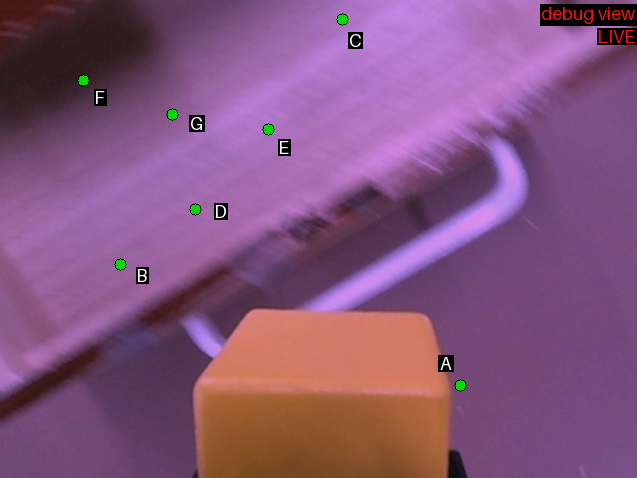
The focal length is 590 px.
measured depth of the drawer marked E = 29.9 centimeters
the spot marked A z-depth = 42.0 centimeters
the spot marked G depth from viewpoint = 30.2 centimeters
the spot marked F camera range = 30.3 centimeters
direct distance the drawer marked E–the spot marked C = 6.4 centimeters
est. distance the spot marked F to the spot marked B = 9.1 centimeters
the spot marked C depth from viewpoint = 29.3 centimeters
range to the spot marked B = 30.8 centimeters
